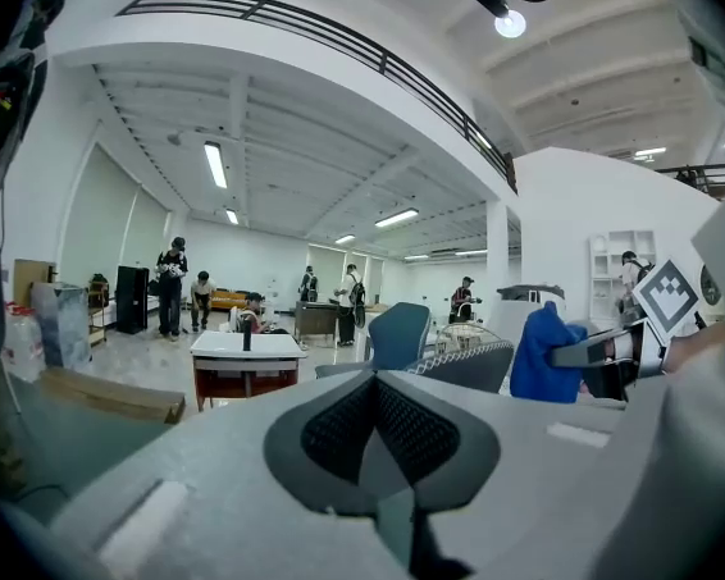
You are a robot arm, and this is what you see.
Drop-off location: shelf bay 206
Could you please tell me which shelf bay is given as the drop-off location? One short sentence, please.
The drop-off location is shelf bay 206.
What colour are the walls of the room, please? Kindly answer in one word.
White
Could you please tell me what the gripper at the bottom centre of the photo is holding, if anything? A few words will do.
Nothing, it appears empty
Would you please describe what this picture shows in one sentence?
A wide-angle view from a gripper shows a large white room with several people standing or working among furniture, a railed upper level above, and a blue cloth beside another gripper-like device on the right.
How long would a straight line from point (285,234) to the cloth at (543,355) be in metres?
6.19 m or so.
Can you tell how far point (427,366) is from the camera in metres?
It's about 0.21 m away.
